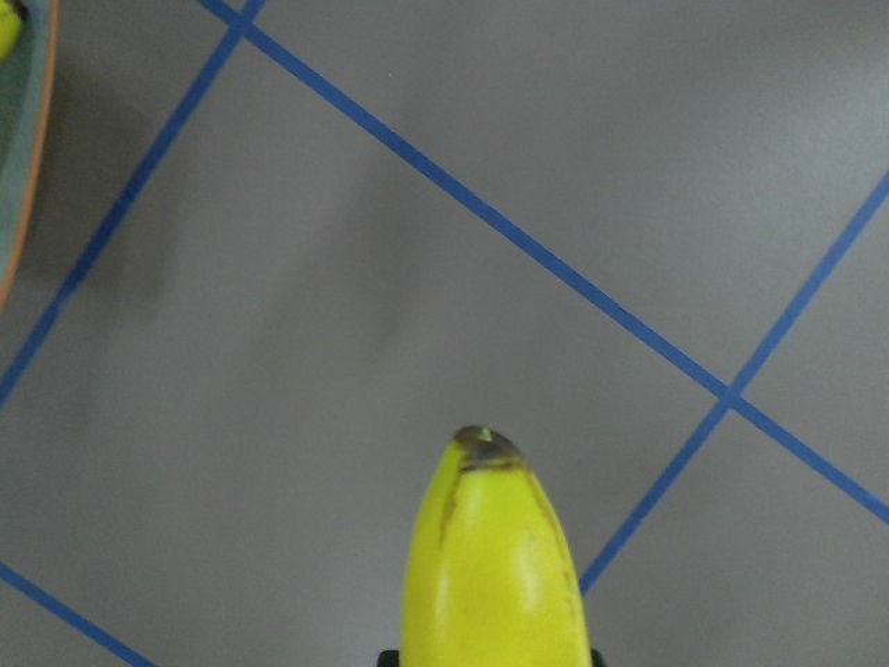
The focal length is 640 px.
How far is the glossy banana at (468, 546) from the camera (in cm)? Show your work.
Actual span ≈ 4.5 cm
Edge pixels: (411, 546), (567, 546)
Span in pixels = 567 − 411 = 156 px
Distance = focal length × actual span / span in pixels = 640 × 4.5 / 156 = 18.5 cm
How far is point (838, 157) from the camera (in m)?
0.42
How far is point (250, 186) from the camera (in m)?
0.43
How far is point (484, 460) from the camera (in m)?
0.19
